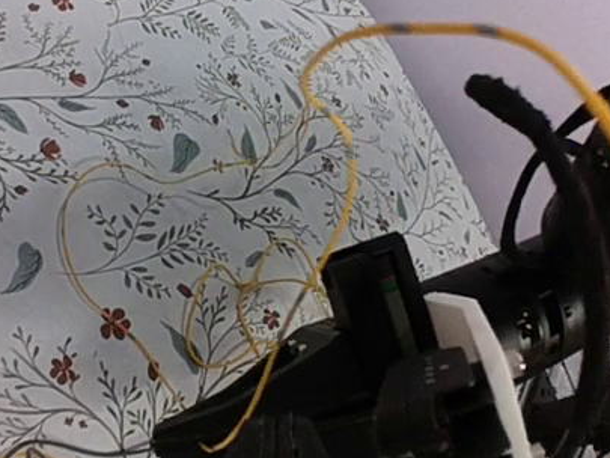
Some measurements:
Straight-line distance, the surface at (365, 303) to the surface at (606, 33): 0.61 m.
The camera is separated from the surface at (365, 303) by 0.16 m.
The camera sees the surface at (606, 33) at a depth of 0.56 m.
In the depth comparison of the surface at (53, 29) and the surface at (189, 140), the closer one is the surface at (53, 29).
The surface at (103, 67) sits 0.28 m from the camera.
Measured from the camera, the closer of the surface at (582, 161) and the surface at (472, 167) is the surface at (582, 161).
